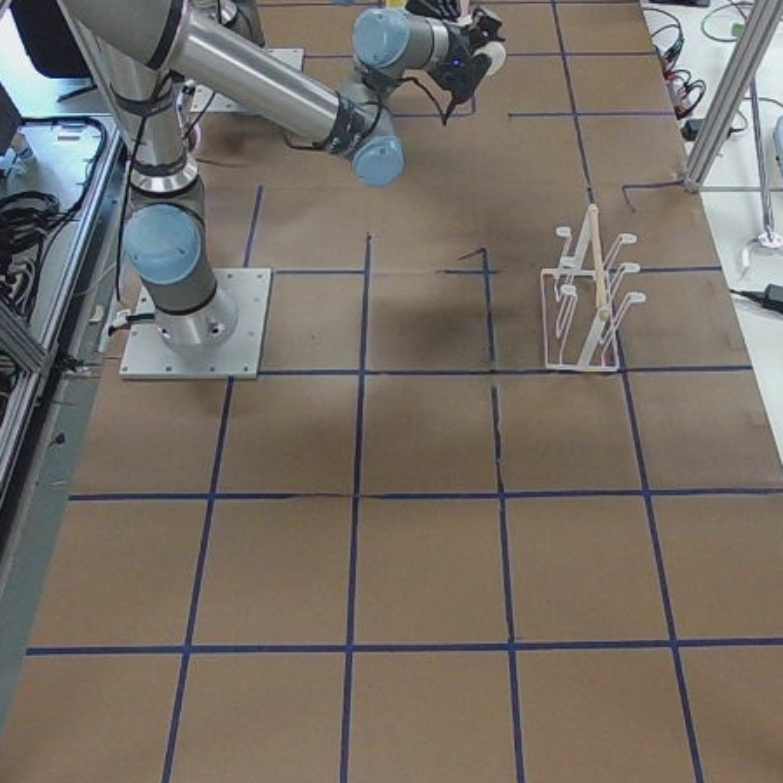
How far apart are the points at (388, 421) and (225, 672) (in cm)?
46.6
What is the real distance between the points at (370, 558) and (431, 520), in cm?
11.5
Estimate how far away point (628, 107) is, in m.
1.549
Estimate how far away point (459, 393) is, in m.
1.157
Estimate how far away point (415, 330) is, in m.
1.226
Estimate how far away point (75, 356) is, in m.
2.161
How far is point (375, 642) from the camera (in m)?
0.950
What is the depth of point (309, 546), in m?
1.020
